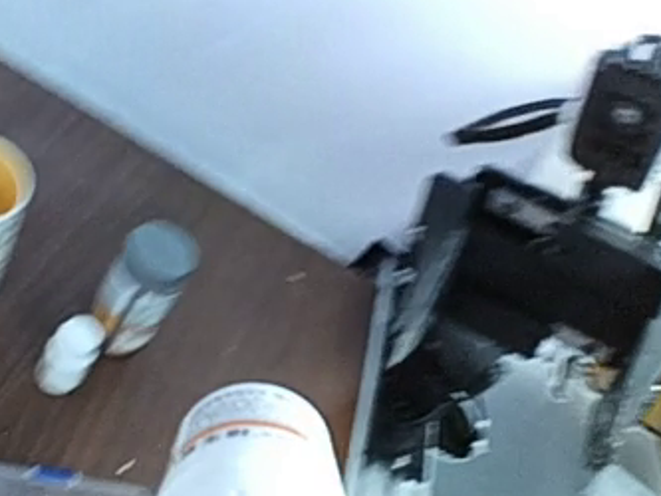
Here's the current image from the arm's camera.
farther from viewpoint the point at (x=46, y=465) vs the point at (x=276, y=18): point at (x=276, y=18)
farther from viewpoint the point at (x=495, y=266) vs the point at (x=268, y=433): point at (x=495, y=266)
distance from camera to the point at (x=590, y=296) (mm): 259
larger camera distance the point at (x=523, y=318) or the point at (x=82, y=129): point at (x=82, y=129)
